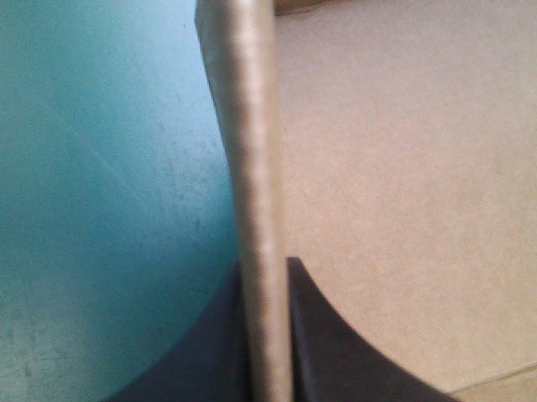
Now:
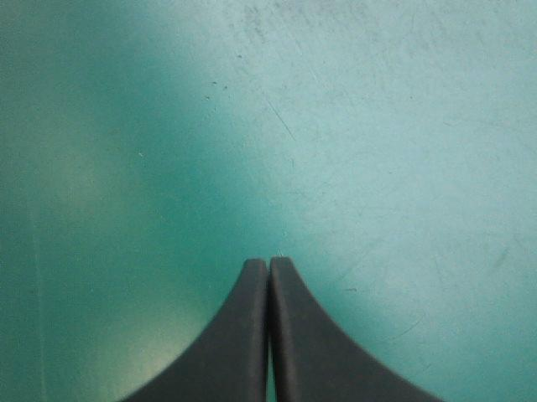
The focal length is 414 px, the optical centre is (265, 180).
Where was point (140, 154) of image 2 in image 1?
out of view
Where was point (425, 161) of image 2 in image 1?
out of view
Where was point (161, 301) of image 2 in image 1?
out of view
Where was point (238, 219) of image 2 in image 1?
out of view
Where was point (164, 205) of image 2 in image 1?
out of view
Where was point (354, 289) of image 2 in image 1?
out of view
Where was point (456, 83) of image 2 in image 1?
out of view
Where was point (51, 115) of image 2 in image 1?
out of view
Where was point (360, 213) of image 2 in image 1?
out of view
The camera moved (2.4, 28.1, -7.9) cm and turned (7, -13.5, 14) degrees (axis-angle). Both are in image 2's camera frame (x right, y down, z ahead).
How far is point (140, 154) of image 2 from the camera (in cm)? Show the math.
In image 1: out of view, so can't triangulate
Estimated depth ~ 33.0 cm
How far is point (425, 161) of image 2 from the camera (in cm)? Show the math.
In image 1: out of view, so can't triangulate
Estimated depth ~ 29.6 cm
